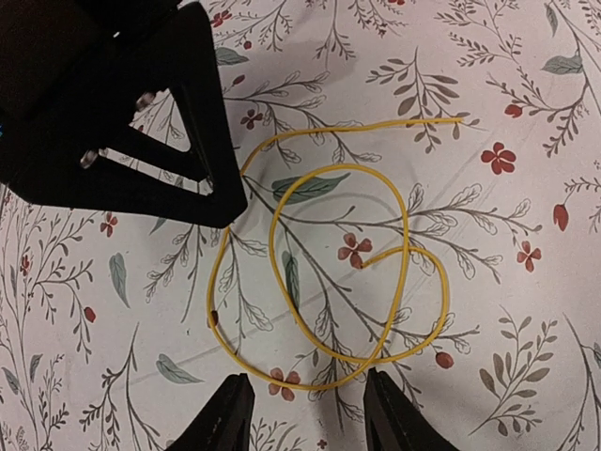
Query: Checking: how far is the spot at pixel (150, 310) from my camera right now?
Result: That's 14.3 cm.
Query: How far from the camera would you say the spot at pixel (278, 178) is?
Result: The camera is 14.7 cm from the spot at pixel (278, 178).
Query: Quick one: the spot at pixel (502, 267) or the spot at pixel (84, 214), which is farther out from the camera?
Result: I'd go with the spot at pixel (84, 214).
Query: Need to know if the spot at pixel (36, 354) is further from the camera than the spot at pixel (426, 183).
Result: yes
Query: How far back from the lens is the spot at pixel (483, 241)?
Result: The depth is 11.7 cm.
